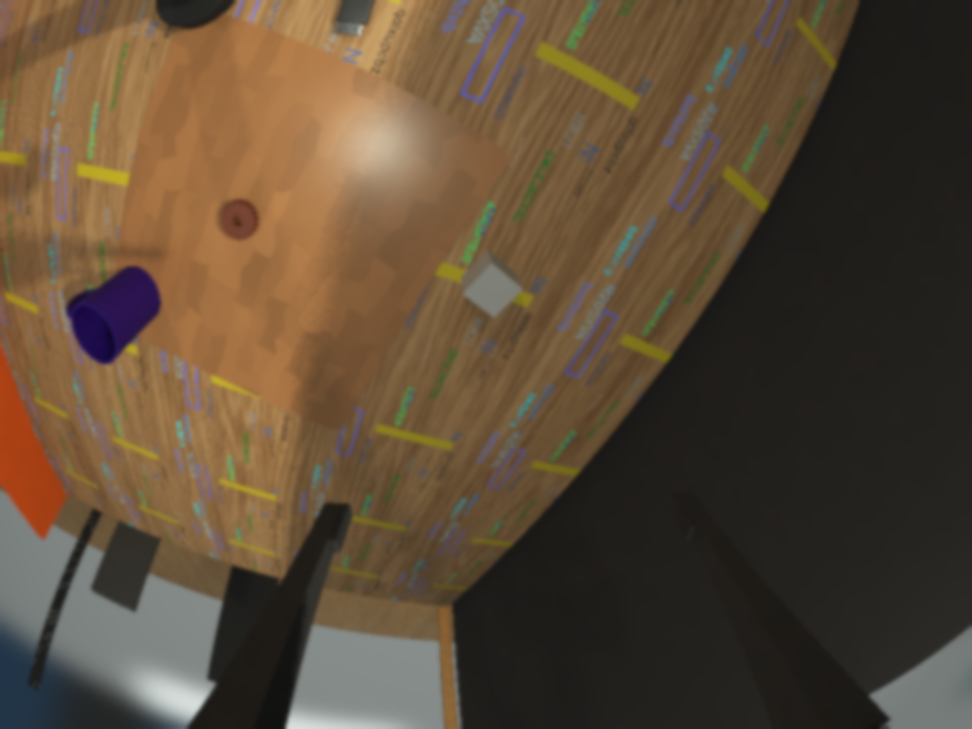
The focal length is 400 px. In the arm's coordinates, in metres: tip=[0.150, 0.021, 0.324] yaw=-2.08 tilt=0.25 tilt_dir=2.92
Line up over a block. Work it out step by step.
Block: at (490, 283)
Spot straight below the gripper: (463, 221)
Error right in the picture ≈ 0.020 m
Error up in the picture ≈ -0.047 m
Picture right, in the arm's axes = (cos(yaw), sin(yaw)) = (cos(-2.08), sin(-2.08)) = (-0.487, -0.873)
Picture up, in the arm's axes = (-sin(yaw), cos(yaw)) = (0.873, -0.487)
Move = error right * picture right + error up * picture up = 0.020 * (-0.487, -0.873) + (-0.047) * (0.873, -0.487) = (-0.051, 0.005) m
New position = tip + move = (0.150, 0.021) + (-0.051, 0.005) = (0.099, 0.026) m
Length of the move = sqrt((-0.051)^2 + 0.005^2) = 0.051 m
Lined up before moving (within 0.02 m)? 0.051 >= 0.02, so no
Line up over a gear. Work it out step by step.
Gear: at (245, 215)
Spot straight below the gripper: (463, 221)
Error right in the picture ≈ -0.199 m
Error up in the picture ≈ 0.029 m
Picture right, in the arm's axes = (cos(yaw), sin(yaw)) = (cos(-2.08), sin(-2.08)) = (-0.487, -0.873)
Picture up, in the arm's axes = (-sin(yaw), cos(yaw)) = (0.873, -0.487)
Move = error right * picture right + error up * picture up = -0.199 * (-0.487, -0.873) + 0.029 * (0.873, -0.487) = (0.122, 0.160) m
New position = tip + move = (0.150, 0.021) + (0.122, 0.160) = (0.272, 0.181) m
Length of the move = sqrt(0.122^2 + 0.160^2) = 0.201 m
Lined up before moving (within 0.02 m)? 0.201 >= 0.02, so no
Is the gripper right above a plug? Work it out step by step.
Plug: at (354, 16)
Spot straight below the gripper: (463, 221)
Error right in the picture ≈ -0.087 m
Error up in the picture ≈ 0.190 m
Picture right, in the arm's axes = (cos(yaw), sin(yaw)) = (cos(-2.08), sin(-2.08)) = (-0.487, -0.873)
Picture up, in the arm's axes = (-sin(yaw), cos(yaw)) = (0.873, -0.487)
Move = error right * picture right + error up * picture up = -0.087 * (-0.487, -0.873) + 0.190 * (0.873, -0.487) = (0.208, -0.017) m
New position = tip + move = (0.150, 0.021) + (0.208, -0.017) = (0.358, 0.004) m
Length of the move = sqrt(0.208^2 + (-0.017)^2) = 0.209 m
Lined up (within 0.02 m)? 0.209 >= 0.02, so no
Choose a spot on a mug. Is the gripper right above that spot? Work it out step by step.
Mug: at (120, 308)
Spot straight below the gripper: (463, 221)
Error right in the picture ≈ -0.346 m
Error up in the picture ≈ -0.022 m
Picture right, in the arm's axes = (cos(yaw), sin(yaw)) = (cos(-2.08), sin(-2.08)) = (-0.487, -0.873)
Picture up, in the arm's axes = (-sin(yaw), cos(yaw)) = (0.873, -0.487)
Move = error right * picture right + error up * picture up = -0.346 * (-0.487, -0.873) + (-0.022) * (0.873, -0.487) = (0.149, 0.313) m
New position = tip + move = (0.150, 0.021) + (0.149, 0.313) = (0.299, 0.334) m
Length of the move = sqrt(0.149^2 + 0.313^2) = 0.347 m
Lined up (within 0.02 m)? 0.347 >= 0.02, so no
